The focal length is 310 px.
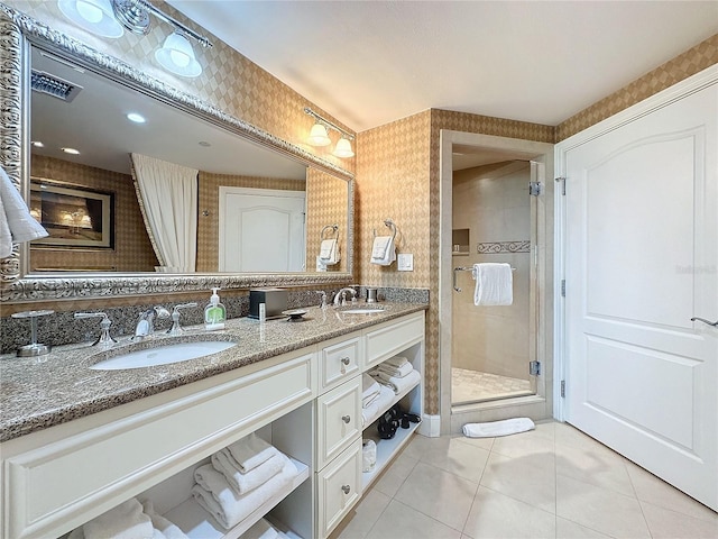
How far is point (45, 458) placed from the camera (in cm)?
53

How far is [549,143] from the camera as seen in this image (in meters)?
2.31

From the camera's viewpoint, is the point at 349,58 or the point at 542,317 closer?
the point at 349,58

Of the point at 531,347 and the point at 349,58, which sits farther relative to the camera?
the point at 531,347

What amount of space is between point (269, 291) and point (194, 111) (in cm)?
86

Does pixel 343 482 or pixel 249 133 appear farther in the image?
pixel 249 133

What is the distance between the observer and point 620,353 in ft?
6.07

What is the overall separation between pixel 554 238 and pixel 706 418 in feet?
4.08

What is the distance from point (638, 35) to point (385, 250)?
1.63 meters

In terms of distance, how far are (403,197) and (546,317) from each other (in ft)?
4.53

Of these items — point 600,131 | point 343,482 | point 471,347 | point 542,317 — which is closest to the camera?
point 343,482

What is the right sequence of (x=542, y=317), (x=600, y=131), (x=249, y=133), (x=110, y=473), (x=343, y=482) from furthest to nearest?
(x=542, y=317), (x=600, y=131), (x=249, y=133), (x=343, y=482), (x=110, y=473)

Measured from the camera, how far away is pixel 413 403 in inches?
82.0

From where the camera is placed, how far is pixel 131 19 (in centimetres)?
112

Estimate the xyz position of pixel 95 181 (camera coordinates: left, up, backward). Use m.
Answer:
(0.94, 0.32, -1.10)

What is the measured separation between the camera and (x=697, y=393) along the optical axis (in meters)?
1.49

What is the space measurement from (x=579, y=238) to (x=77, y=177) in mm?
2678

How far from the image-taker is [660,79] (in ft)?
5.41

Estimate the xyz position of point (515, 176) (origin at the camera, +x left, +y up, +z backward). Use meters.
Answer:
(-1.49, 0.88, -2.93)

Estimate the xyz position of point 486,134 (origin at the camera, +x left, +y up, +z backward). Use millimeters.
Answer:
(-900, 955, -2178)

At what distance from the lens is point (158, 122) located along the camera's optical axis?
1.25 meters

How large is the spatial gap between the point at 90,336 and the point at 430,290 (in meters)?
1.74

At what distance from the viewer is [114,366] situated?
0.92 meters
